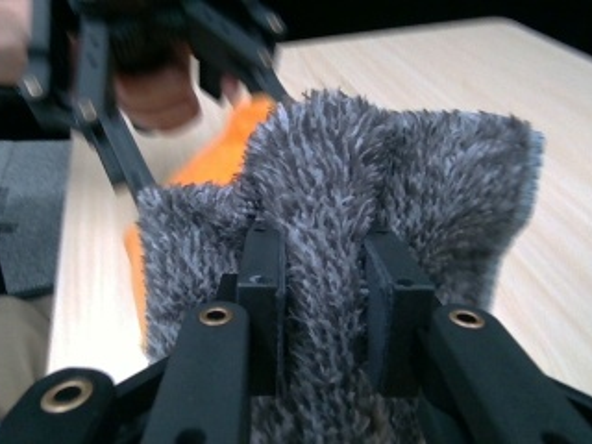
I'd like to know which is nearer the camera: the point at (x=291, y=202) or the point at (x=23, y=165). That's the point at (x=291, y=202).
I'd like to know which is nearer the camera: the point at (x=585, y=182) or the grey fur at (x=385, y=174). That's the grey fur at (x=385, y=174).
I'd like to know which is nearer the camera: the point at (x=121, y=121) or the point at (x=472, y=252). That's the point at (x=472, y=252).
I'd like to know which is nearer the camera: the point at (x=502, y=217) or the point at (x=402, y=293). That's the point at (x=402, y=293).
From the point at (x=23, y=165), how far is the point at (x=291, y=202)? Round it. Roughly 168 cm.
